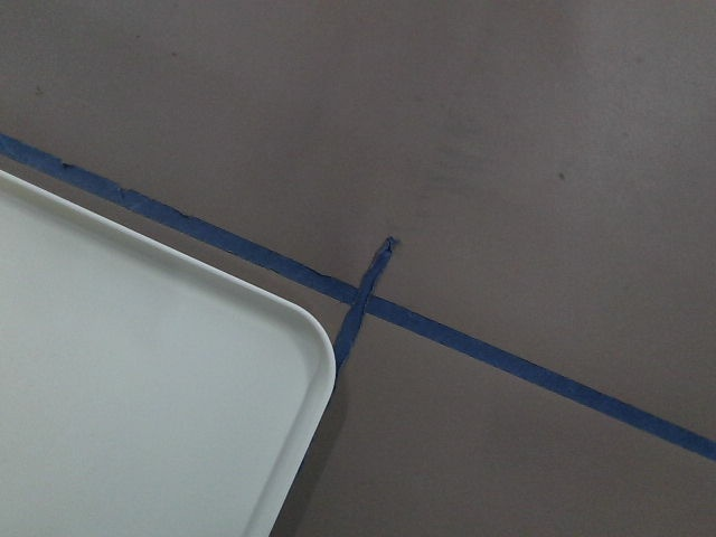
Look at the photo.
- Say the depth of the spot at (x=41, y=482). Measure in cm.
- Maybe 23.8 cm.
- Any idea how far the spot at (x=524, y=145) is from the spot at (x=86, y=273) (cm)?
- Around 24.1 cm.
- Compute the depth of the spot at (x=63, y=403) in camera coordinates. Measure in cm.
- Around 24.4 cm.
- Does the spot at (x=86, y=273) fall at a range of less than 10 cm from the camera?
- no
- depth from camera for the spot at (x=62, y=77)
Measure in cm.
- The depth is 26.9 cm.
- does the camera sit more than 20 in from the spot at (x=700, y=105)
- no
